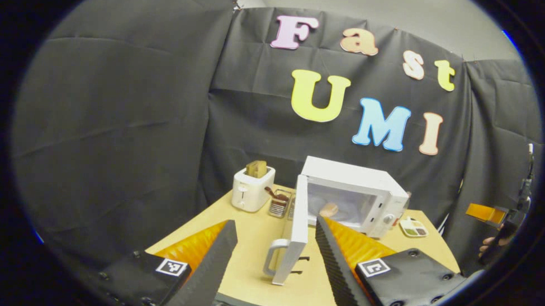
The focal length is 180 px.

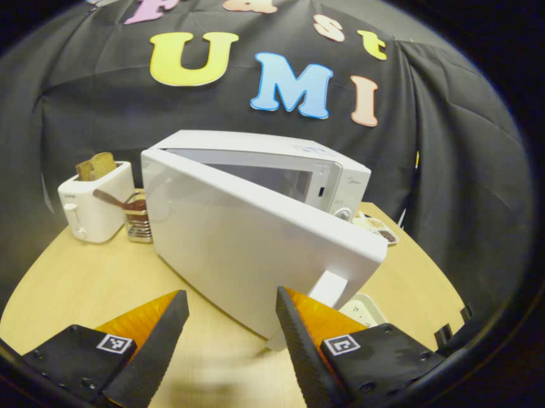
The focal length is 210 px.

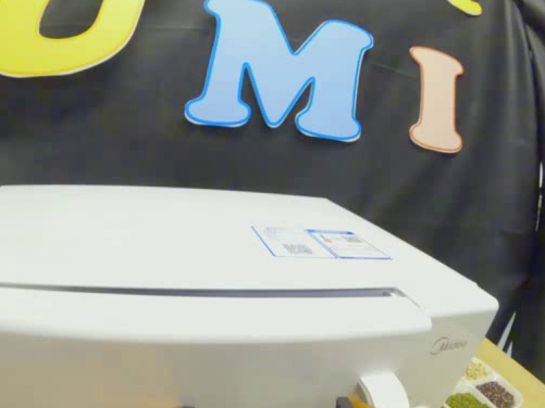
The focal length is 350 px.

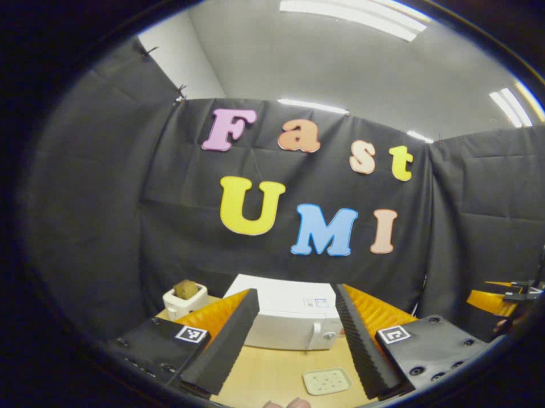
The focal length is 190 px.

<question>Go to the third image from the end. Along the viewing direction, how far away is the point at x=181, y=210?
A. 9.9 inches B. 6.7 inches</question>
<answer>A</answer>
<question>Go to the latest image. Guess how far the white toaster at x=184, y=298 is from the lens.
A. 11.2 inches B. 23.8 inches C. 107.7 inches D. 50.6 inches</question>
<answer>B</answer>
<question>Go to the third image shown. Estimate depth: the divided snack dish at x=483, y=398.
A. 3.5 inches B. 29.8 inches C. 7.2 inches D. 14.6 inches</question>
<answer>D</answer>
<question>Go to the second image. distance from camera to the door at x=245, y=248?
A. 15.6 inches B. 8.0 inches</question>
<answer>B</answer>
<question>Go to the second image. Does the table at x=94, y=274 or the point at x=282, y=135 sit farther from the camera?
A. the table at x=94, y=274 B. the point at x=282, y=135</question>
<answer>B</answer>
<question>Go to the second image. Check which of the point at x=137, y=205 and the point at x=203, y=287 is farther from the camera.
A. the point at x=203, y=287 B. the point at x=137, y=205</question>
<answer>B</answer>
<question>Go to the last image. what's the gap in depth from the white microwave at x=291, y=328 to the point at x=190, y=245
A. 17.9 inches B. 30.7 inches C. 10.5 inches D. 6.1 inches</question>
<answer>A</answer>
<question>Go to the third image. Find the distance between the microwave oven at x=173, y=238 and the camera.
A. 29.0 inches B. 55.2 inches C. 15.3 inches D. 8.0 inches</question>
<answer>D</answer>
